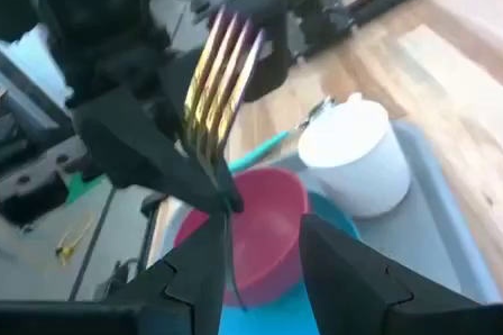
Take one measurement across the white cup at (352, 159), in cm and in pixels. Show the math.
Physical span ≈ 8.0 cm
Edges: (314, 176), (398, 140)
Span in the image = √((398 - 314)² + (176 - 140)²) = 91 px
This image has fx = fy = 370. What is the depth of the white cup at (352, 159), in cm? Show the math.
Depth = focal length × physical span / span in the image = 370 × 8.0 / 91 = 32.5 cm
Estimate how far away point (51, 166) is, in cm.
18.0
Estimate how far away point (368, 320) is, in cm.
6.5
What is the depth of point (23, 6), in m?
0.200
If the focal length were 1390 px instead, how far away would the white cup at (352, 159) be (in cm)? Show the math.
Depth = focal length × physical span / span in the image = 1390 × 8.0 / 91 = 122.2 cm
